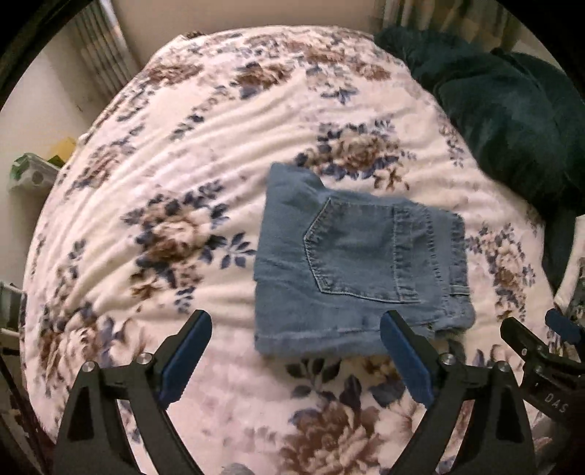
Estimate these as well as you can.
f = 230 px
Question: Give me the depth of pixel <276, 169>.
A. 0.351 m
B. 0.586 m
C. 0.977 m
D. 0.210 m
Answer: A.

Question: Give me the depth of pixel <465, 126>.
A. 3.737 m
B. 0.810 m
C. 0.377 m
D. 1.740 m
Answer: C.

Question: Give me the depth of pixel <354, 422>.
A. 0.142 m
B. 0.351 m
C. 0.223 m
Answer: C.

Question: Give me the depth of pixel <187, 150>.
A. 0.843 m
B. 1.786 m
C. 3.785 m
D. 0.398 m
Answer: D.

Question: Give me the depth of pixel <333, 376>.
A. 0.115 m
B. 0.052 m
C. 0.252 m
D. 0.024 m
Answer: C.

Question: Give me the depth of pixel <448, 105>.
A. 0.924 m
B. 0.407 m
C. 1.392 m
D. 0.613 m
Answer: B.

